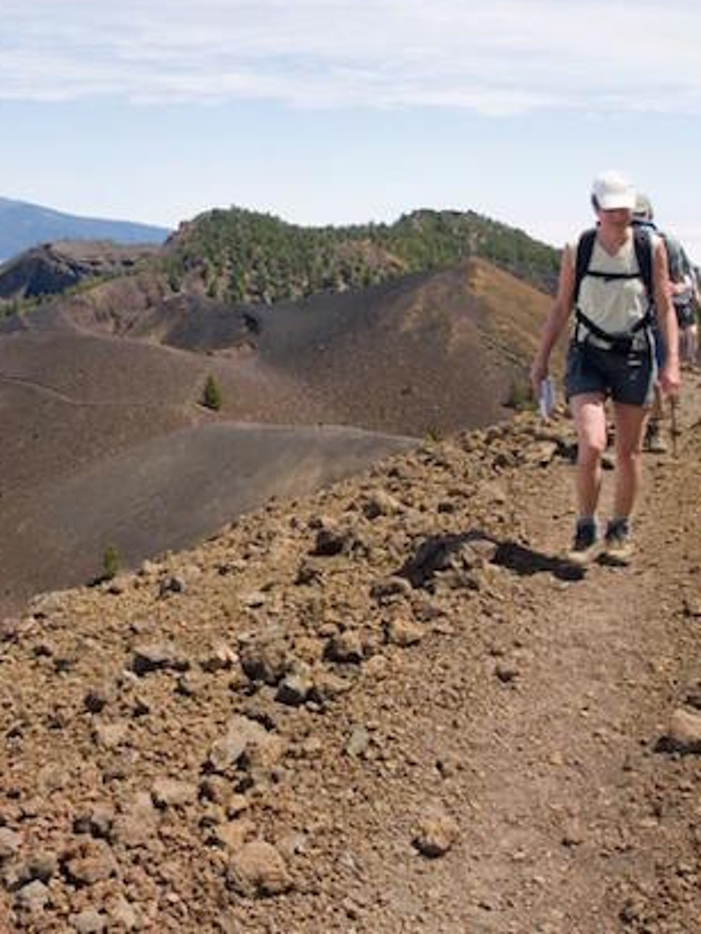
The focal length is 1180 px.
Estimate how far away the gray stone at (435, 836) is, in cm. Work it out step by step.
Endpoints: (413, 836), (458, 836)
Real size ~ 22.2 cm
Size in the image = 458 - 413 = 45 px
Distance from the camera = focal length * real size / size in the image = 1180 * 22.2 / 45 = 582.1 cm
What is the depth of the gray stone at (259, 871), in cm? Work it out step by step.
Endpoints: (226, 875), (290, 875)
Real size ~ 30.4 cm
Size in the image = 290 - 226 = 64 px
Distance from the camera = focal length * real size / size in the image = 1180 * 30.4 / 64 = 560.5 cm
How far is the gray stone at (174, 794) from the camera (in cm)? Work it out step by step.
Endpoints: (150, 792), (197, 792)
Real size ~ 24.8 cm
Size in the image = 197 - 150 = 47 px
Distance from the camera = focal length * real size / size in the image = 1180 * 24.8 / 47 = 622.6 cm
